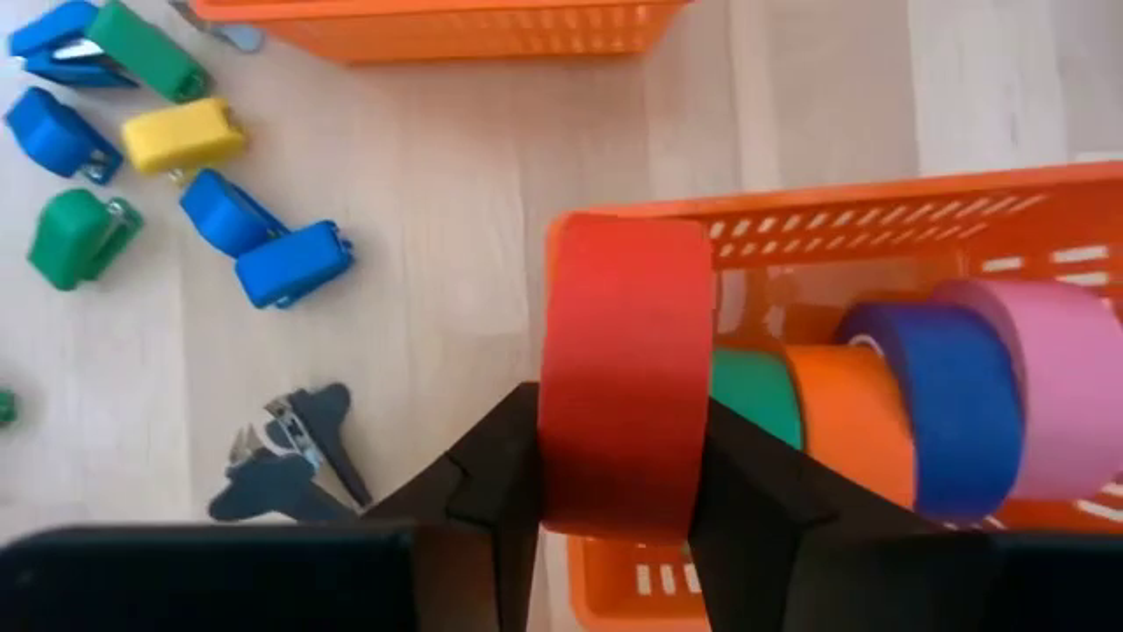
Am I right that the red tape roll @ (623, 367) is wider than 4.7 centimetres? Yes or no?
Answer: no
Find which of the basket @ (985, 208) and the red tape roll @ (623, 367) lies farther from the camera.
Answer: the basket
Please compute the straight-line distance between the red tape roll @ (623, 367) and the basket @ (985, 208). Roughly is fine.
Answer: 0.14 metres
